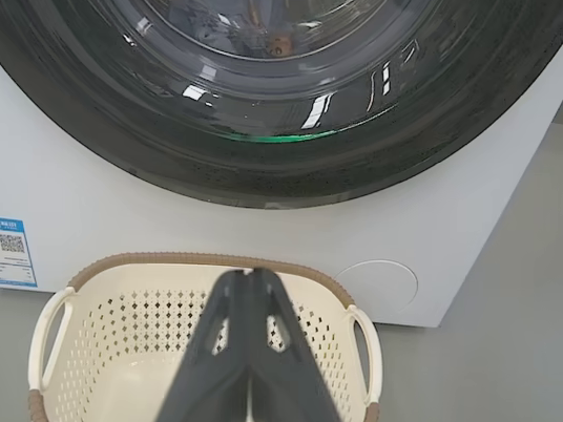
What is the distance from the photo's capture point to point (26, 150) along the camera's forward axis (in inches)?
18.43

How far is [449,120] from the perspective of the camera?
41.3cm

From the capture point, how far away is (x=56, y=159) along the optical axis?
0.475 meters

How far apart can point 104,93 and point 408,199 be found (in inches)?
12.03

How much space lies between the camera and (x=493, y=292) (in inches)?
28.51

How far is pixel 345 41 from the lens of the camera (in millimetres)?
431

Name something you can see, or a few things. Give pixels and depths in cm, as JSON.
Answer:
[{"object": "clothes", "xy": [244, 20], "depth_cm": 42.3}]

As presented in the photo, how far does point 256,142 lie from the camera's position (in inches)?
17.20

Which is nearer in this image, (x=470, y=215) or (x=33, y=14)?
(x=33, y=14)

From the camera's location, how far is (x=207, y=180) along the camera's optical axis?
0.452 m

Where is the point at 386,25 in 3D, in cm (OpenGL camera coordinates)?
(8.5, 15.3, -41.8)

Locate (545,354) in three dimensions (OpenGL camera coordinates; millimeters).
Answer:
(329, -179, -653)

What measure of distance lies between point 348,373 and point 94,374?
262 millimetres

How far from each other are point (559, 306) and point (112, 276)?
23.57 inches

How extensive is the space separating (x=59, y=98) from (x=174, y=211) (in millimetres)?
166

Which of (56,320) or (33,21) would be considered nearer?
(33,21)

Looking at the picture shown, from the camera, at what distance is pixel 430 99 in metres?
0.408

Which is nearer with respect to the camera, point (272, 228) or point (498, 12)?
point (498, 12)
